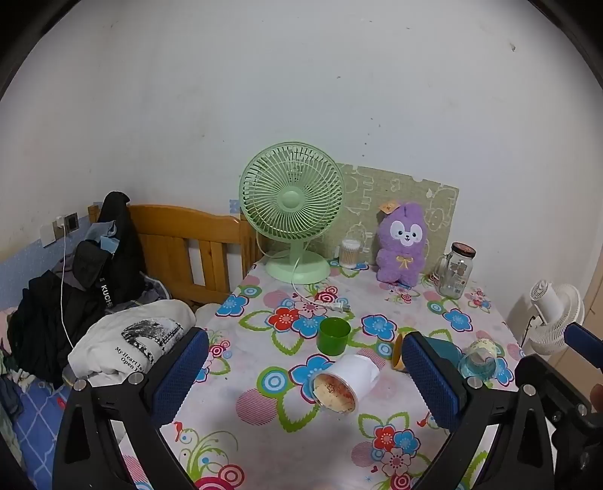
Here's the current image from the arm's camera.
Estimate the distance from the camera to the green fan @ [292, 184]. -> About 43.2 centimetres
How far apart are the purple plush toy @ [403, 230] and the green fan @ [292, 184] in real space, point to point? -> About 32.0 centimetres
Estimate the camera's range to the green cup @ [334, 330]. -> About 38.7 centimetres
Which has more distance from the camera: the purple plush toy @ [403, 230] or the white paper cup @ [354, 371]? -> The purple plush toy
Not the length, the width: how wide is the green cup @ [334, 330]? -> About 4.9 centimetres
